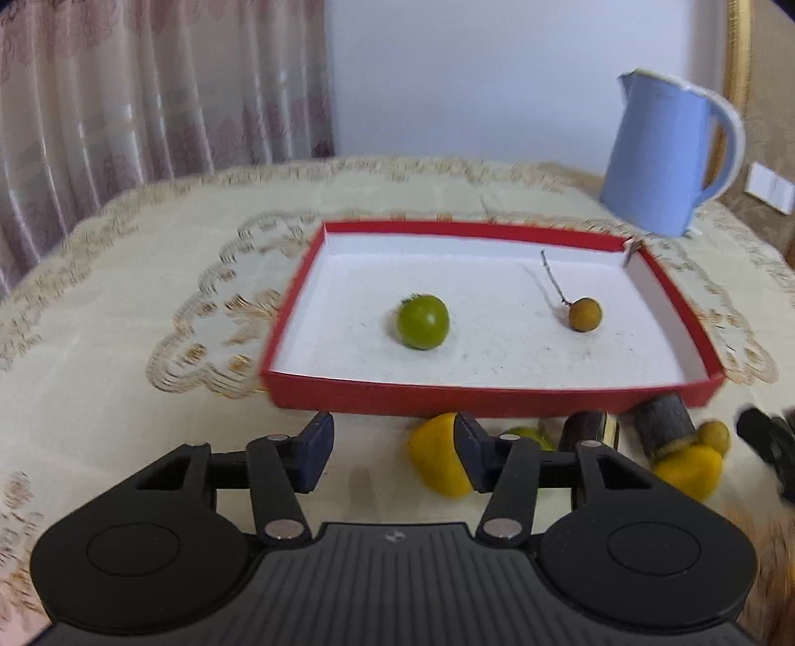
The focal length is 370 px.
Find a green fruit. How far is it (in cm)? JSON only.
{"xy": [423, 321], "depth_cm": 23.5}
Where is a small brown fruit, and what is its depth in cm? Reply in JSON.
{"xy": [585, 314], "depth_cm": 25.5}
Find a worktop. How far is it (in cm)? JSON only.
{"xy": [124, 348], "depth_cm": 25.4}
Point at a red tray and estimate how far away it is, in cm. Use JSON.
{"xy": [477, 397], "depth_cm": 19.2}
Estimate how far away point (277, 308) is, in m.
0.29
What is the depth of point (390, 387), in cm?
19.0
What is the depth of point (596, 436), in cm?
16.4
